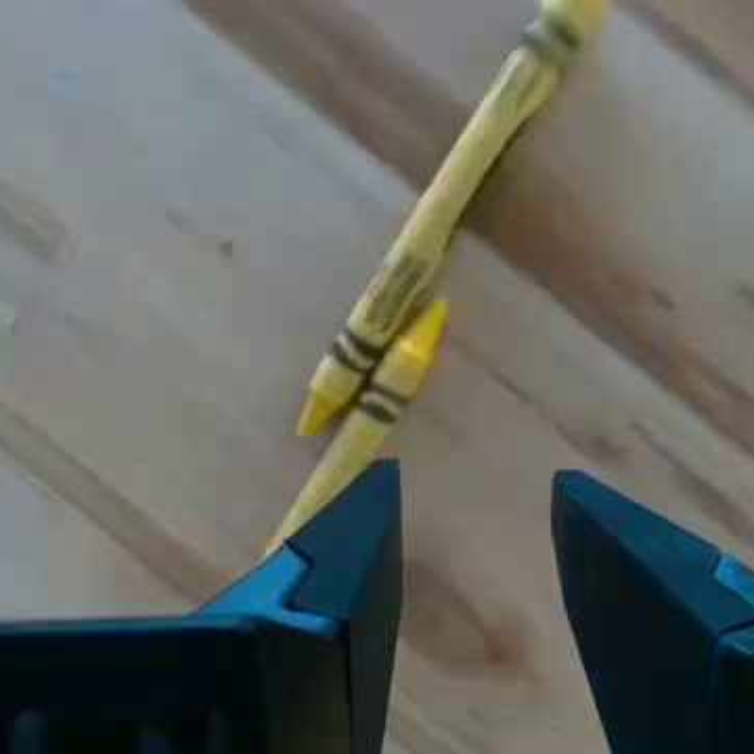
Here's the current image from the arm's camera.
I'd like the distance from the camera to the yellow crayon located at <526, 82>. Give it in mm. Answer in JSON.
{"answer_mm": 111}
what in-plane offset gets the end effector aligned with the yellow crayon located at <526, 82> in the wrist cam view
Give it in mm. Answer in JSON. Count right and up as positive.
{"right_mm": 5, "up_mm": 62}
